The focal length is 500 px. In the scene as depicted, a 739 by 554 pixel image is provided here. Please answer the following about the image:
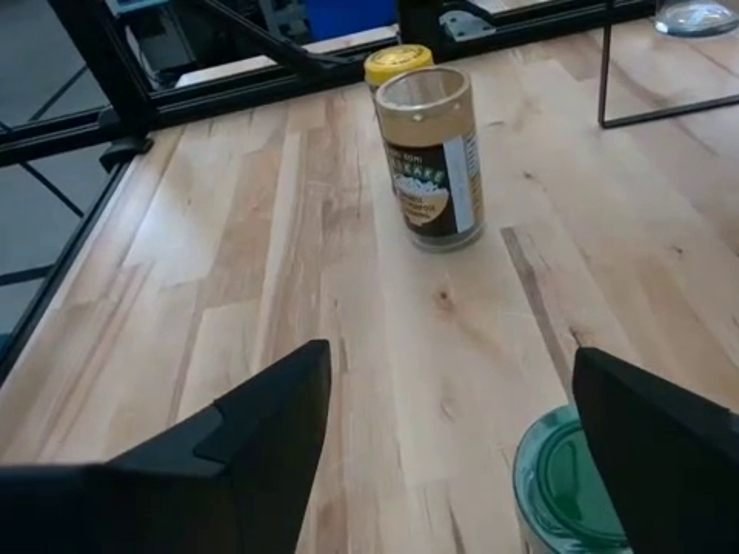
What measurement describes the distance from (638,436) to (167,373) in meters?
0.31

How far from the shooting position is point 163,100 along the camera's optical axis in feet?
2.16

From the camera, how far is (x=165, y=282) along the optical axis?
408 millimetres

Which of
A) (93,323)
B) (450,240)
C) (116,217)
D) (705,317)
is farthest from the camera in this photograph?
(116,217)

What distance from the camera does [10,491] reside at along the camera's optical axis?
0.04 metres

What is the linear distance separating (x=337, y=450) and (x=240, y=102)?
0.50m

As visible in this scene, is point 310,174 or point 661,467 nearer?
point 661,467

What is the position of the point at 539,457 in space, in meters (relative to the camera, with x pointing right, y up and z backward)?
(0.045, -0.048, -0.128)

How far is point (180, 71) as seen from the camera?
262.8 cm

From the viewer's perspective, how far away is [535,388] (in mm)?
260

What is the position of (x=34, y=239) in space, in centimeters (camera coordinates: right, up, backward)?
(-137.0, 15.4, -215.2)

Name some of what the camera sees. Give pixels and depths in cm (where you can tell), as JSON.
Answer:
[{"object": "clear glass cup", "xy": [696, 16]}, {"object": "green-lidded jar", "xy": [573, 477], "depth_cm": 12.2}]

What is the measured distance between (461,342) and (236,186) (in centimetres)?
29.8

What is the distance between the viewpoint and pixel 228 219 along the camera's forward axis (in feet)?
1.49

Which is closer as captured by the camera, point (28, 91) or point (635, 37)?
point (635, 37)

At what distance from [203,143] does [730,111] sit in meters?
0.53

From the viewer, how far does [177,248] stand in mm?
439

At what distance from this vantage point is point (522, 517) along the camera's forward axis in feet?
0.39
